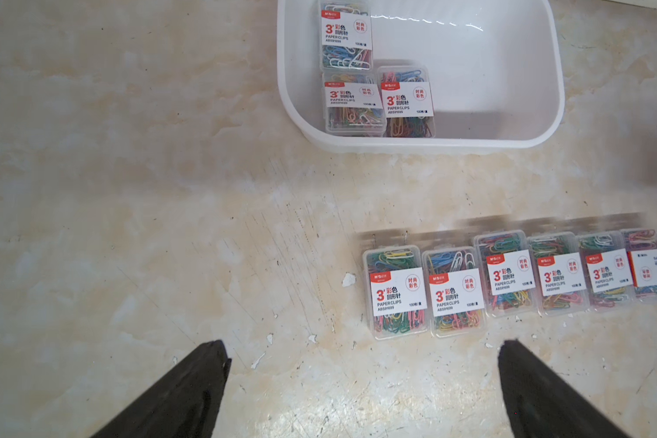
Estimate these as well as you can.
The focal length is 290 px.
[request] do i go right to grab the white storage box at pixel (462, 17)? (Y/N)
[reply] Y
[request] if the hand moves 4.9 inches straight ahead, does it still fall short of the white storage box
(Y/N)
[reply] Y
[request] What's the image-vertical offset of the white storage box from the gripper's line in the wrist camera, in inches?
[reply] up: 4 inches
